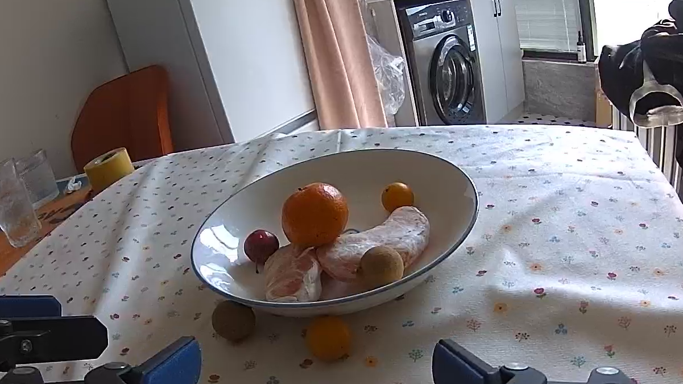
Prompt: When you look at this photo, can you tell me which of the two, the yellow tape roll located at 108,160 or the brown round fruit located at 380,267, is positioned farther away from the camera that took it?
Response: The yellow tape roll is further away.

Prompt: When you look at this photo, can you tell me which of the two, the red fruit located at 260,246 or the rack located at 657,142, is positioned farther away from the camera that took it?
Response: The rack is further away.

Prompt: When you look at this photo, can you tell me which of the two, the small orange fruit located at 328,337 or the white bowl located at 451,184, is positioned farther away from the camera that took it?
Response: The white bowl is further away.

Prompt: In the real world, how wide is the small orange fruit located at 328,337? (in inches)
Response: It measures about 1 inch.

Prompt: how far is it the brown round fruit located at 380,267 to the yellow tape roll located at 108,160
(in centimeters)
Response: Looks like 55 centimeters.

